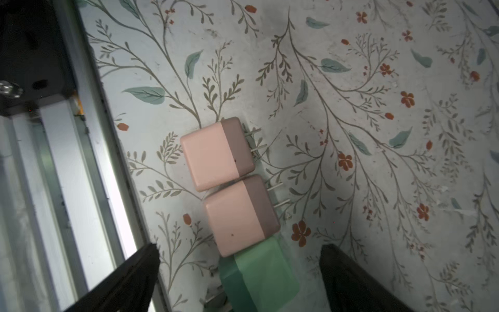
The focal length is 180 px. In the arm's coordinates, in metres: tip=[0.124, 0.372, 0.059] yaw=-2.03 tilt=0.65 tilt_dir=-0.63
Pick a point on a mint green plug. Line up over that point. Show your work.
Mint green plug: pixel (259, 272)
Going straight down, the gripper lands at: (239, 238)
Error right in the image ~ 0.014 m
Error up in the image ~ -0.021 m
Image right, in the arm's axes = (cos(yaw), sin(yaw)) = (cos(-2.03), sin(-2.03)) = (-0.443, -0.896)
Image up, in the arm's axes = (-sin(yaw), cos(yaw)) = (0.896, -0.443)
Move = error right * image right + error up * image up = 0.014 * (-0.443, -0.896) + (-0.021) * (0.896, -0.443) = (-0.025, -0.003) m
Goal = tip + move = (0.124, 0.372) + (-0.025, -0.003) = (0.099, 0.369) m
Distance to move = sqrt((-0.025)**2 + (-0.003)**2) = 0.025 m
Lined up to begin with (within 0.02 m)? 0.025 >= 0.02, so no
